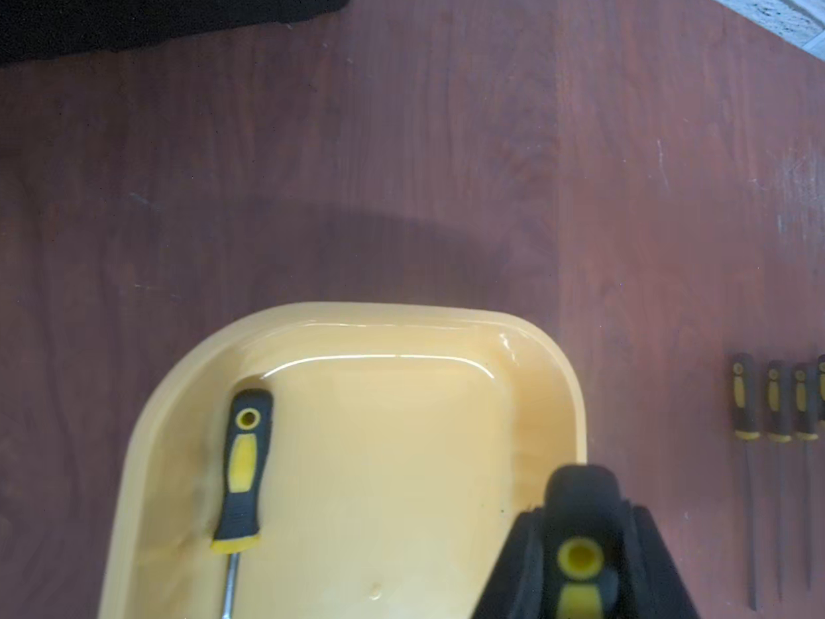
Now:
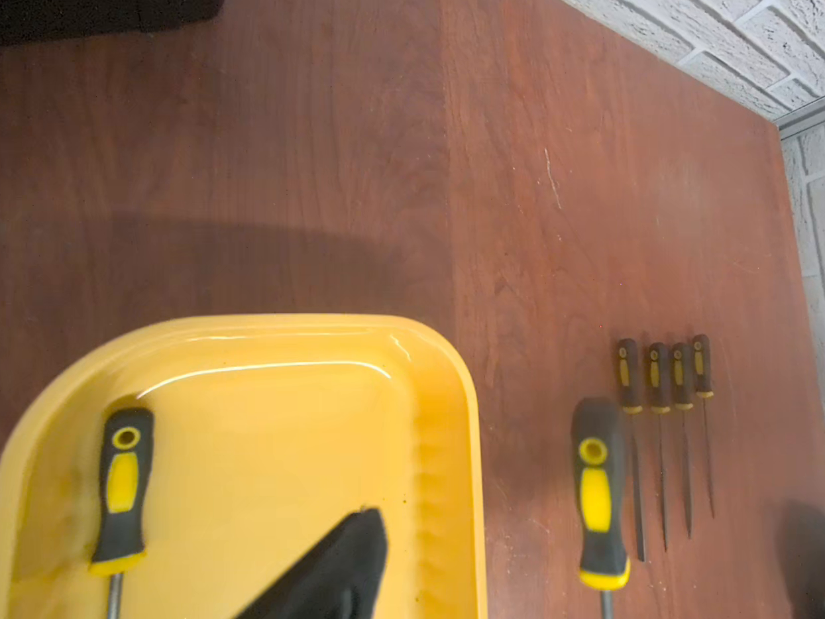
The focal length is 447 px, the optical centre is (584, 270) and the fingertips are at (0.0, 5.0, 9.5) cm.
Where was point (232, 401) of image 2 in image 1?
[343, 389]
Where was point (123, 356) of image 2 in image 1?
[250, 336]
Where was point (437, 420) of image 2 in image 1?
[539, 427]
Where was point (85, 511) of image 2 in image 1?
[210, 487]
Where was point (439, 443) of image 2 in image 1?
[541, 452]
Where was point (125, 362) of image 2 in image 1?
[251, 342]
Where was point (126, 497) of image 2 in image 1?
[245, 478]
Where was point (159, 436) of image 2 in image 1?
[277, 419]
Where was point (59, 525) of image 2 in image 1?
[187, 498]
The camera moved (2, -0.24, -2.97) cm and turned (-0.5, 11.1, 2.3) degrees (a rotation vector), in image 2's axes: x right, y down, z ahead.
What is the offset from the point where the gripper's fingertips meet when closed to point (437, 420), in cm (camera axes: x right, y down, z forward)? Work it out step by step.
Match in image 1: (539, 427)
Lens distortion: small
Without the rotation = (539, 427) rotated by (0.5, -11.1, -2.3) degrees = (456, 432)
Shift in x = 456 - 437 = 19 px
Pixels from centre = 456 - 584 = -128 px
Depth = (focal length * move right - pixels from centre * move ahead) / shift = (447 * 2 - (-128) * (-2.97)) / 19 = (894 - 380.16) / 19 = 513.84 / 19 = 27.0 cm
Right of the camera: about -8.9 cm
Down from the camera: about 8.5 cm
Offset = (right, down, depth) - fingertips = (-8.9, 8.5, 27.0) - (0.0, 5.0, 9.5) = (-8.9, 3.5, 17.5) cm
If I closed now, would that point be between the fingertips? no
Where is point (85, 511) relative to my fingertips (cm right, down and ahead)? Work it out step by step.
Match in image 1: (210, 487)
Lens distortion: small
Without the rotation = (210, 487) rotated by (0.5, -11.1, -2.3) degrees = (46, 548)
Shift in x = 46 - 85 = -39 px
Pixels from centre = 46 - 584 = -538 px
Depth = (focal length * move right - pixels from centre * move ahead) / shift = (447 * 2 - (-538) * (-2.97)) / (-39) = (894 - 1597.86) / (-39) = -703.86 / (-39) = 18.0 cm
Right of the camera: about -20.3 cm
Down from the camera: about 9.0 cm
Offset = (right, down, depth) - fingertips = (-20.3, 9.0, 18.0) - (0.0, 5.0, 9.5) = (-20.3, 4.0, 8.5) cm
If I closed now, would that point be between the fingertips? no
